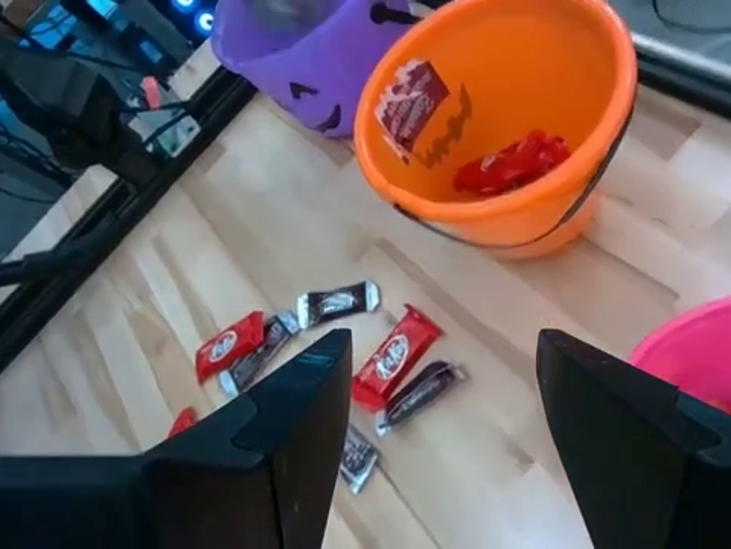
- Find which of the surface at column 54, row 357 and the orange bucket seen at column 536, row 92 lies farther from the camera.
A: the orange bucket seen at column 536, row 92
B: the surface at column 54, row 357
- B: the surface at column 54, row 357
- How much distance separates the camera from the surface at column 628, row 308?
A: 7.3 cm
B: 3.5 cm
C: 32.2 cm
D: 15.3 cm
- C: 32.2 cm
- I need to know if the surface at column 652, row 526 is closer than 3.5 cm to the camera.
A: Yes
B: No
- B: No
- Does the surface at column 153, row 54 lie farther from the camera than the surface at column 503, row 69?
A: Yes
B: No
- A: Yes
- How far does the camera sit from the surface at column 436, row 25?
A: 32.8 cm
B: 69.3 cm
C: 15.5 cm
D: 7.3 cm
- A: 32.8 cm
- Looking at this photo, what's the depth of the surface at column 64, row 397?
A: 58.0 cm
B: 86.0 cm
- A: 58.0 cm
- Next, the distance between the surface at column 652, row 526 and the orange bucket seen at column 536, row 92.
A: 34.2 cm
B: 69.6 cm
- A: 34.2 cm
